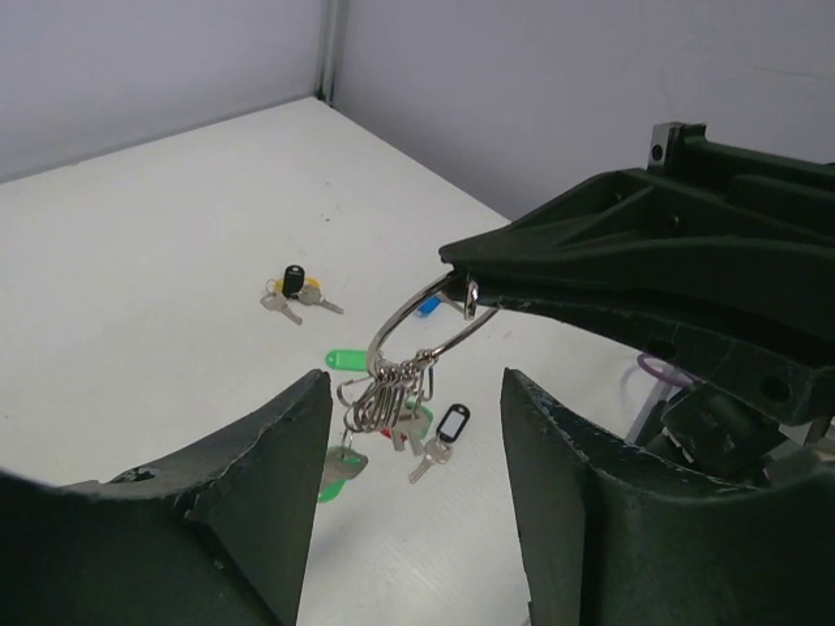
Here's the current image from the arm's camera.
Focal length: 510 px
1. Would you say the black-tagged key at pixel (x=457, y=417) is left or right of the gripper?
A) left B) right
B)
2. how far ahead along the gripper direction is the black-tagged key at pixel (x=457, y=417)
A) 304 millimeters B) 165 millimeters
B)
